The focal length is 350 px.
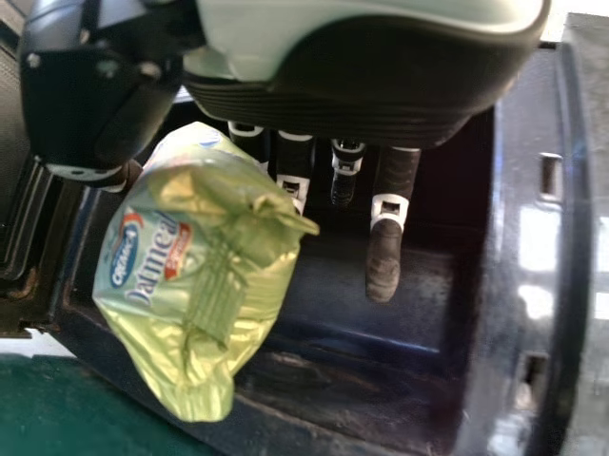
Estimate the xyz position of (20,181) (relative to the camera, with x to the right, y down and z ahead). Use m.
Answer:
(-0.236, -0.031, 0.208)

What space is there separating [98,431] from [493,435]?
7.86 inches

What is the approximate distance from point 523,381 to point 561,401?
0.071 ft

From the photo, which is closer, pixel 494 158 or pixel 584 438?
pixel 584 438

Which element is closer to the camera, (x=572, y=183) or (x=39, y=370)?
(x=572, y=183)

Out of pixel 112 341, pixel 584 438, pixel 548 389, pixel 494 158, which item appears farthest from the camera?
pixel 112 341

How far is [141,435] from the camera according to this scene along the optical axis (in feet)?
0.547

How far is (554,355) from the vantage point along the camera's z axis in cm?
12.0

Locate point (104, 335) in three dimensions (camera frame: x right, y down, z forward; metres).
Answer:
(-0.160, 0.080, 0.214)

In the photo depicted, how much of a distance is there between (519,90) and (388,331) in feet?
0.981

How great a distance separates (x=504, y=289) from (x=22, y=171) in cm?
32.3

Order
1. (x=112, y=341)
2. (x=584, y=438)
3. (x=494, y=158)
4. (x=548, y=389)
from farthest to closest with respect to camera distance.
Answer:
(x=112, y=341) → (x=494, y=158) → (x=548, y=389) → (x=584, y=438)

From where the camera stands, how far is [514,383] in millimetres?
125

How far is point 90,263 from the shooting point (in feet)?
0.827

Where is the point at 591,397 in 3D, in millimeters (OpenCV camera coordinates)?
(87, 58, 91)

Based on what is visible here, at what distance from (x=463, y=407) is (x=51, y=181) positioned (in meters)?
0.312

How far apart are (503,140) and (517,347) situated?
3.73 inches

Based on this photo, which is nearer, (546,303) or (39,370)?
(546,303)

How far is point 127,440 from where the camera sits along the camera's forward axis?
0.156m

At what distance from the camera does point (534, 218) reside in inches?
5.56

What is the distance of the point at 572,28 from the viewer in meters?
0.123

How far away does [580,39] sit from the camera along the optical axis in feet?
0.393

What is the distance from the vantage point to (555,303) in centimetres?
12.7
